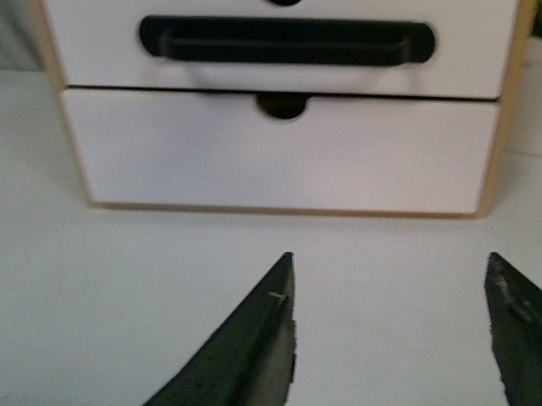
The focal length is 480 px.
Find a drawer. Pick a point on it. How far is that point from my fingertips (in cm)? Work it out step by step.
Where the fingertips would meet: pixel (379, 264), depth ≈ 10.0 cm
Drawer: pixel (93, 11), depth ≈ 32.5 cm
Forward = object depth − fingertip depth = 32.5 − 10.0 = 22.5 cm
Right of the fingertips ≈ -17.6 cm
Down from the fingertips ≈ -12.1 cm
Straight-line distance = √(forward² + right² + down²) = √(22.5² + (-17.6)² + (-12.1)²) = 31.0 cm
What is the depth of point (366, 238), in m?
0.401
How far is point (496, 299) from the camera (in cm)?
9.2
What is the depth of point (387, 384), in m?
0.290
